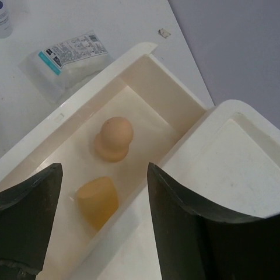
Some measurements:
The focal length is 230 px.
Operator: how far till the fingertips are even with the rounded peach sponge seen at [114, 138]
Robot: 3.1 inches
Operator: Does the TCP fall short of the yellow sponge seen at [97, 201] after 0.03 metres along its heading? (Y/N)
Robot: N
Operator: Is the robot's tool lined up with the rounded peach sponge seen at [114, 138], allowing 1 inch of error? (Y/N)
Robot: N
